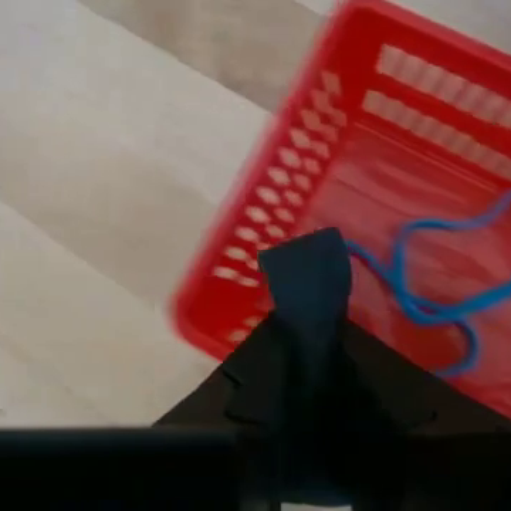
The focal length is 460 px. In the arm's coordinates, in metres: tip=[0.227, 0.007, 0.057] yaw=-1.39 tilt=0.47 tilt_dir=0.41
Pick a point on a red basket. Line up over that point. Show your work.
Red basket: pixel (239, 284)
Going straight down, the gripper lands at: (314, 319)
Gap right in the image ~ -0.024 m
Gap up in the image ~ 0.013 m
Image right, in the arm's axes = (cos(yaw), sin(yaw)) = (cos(-1.39), sin(-1.39)) = (0.180, -0.984)
Image up, in the arm's axes = (-sin(yaw), cos(yaw)) = (0.984, 0.180)
Move = gap right * image right + gap up * image up = -0.024 * (0.180, -0.984) + 0.013 * (0.984, 0.180) = (0.008, 0.026) m
Target = tip + move = (0.227, 0.007) + (0.008, 0.026) = (0.235, 0.033) m
Length of the move = sqrt(0.008**2 + 0.026**2) = 0.027 m
Lined up before the move (within 0.02 m)? 0.027 >= 0.02, so no
